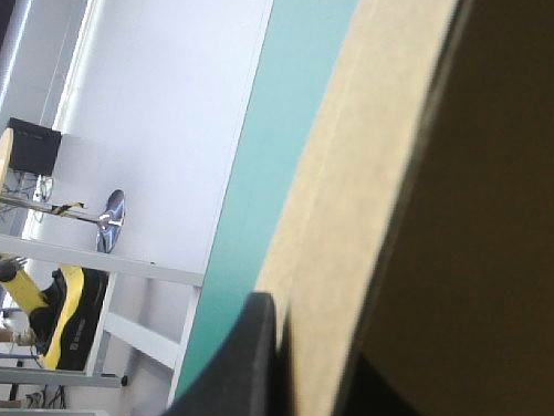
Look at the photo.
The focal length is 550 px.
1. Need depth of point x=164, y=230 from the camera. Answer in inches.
85.0 inches
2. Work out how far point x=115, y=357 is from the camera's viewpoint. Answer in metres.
2.209 metres
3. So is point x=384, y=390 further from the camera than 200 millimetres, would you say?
no
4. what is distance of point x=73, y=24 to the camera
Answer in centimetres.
381.2 centimetres
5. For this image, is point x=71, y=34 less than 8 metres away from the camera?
yes
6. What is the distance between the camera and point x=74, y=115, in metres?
3.791 metres
